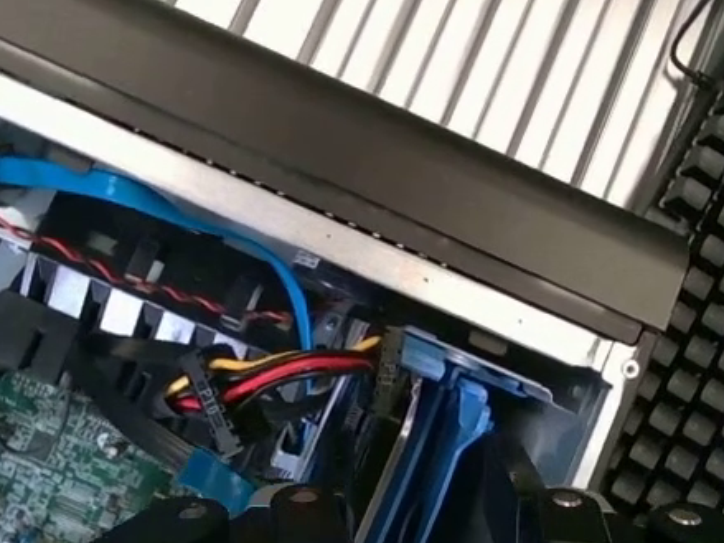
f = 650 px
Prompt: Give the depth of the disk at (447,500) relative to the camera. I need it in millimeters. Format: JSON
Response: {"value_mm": 223}

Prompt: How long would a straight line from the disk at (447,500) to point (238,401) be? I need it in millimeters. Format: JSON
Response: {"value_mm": 107}

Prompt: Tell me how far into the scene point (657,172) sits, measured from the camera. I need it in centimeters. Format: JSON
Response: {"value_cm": 36.2}

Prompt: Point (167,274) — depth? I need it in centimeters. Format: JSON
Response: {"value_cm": 23.3}

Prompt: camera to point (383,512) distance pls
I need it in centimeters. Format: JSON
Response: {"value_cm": 22.5}

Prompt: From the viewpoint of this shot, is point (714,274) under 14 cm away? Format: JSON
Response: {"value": false}

